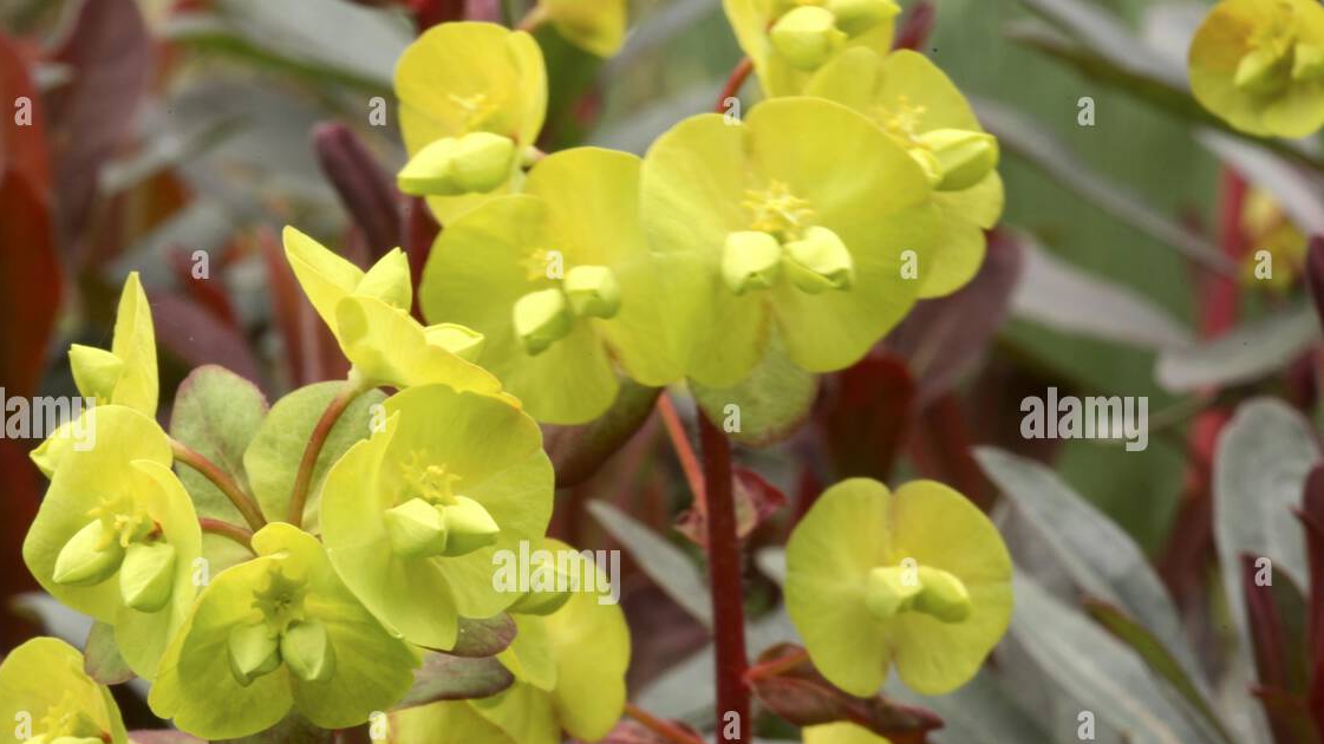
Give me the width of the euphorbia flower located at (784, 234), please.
About 0.9 inches.

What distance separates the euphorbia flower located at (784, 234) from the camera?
The depth is 8.2 inches.

